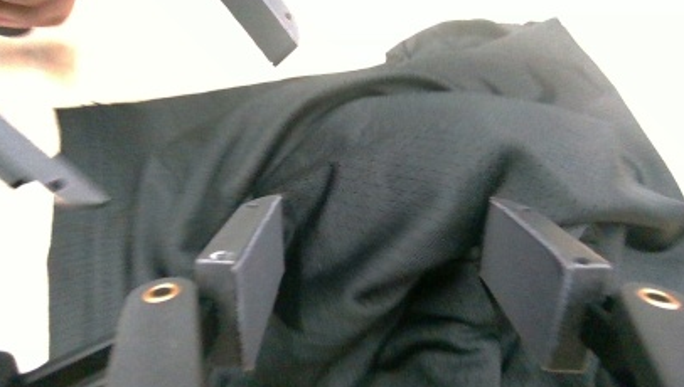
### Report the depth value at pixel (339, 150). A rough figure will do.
4 inches

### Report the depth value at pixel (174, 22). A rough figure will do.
8 inches

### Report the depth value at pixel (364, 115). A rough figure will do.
4 inches

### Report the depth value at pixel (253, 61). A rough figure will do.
8 inches

